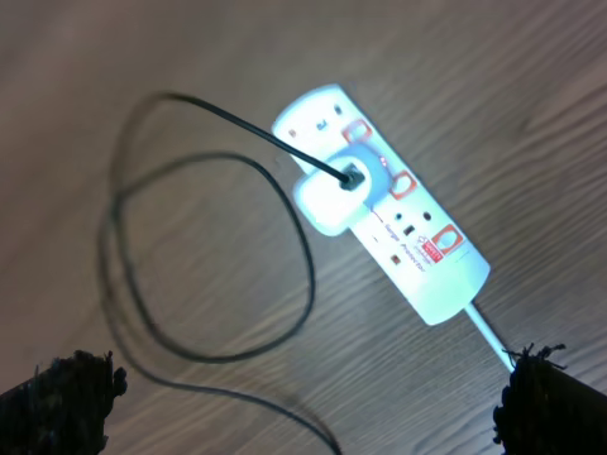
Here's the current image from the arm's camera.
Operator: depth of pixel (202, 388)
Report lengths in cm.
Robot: That's 39.5 cm.
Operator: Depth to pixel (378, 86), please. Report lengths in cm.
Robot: I'd say 33.9 cm.
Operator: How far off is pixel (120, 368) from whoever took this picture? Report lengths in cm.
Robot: Its depth is about 41.8 cm.
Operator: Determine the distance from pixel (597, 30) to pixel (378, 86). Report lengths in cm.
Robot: About 16.3 cm, straight-line.
